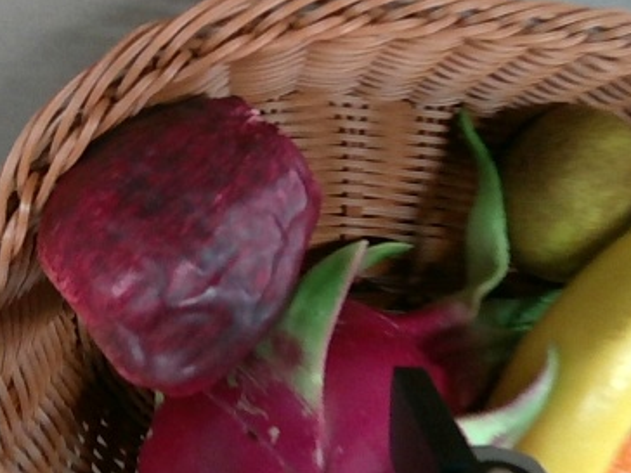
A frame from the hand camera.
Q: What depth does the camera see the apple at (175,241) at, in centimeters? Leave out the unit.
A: 17
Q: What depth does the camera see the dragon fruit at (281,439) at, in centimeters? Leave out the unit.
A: 18
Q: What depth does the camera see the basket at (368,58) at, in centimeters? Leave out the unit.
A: 22
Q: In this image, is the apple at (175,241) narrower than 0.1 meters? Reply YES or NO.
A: YES.
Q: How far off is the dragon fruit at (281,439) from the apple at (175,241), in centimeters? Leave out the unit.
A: 6
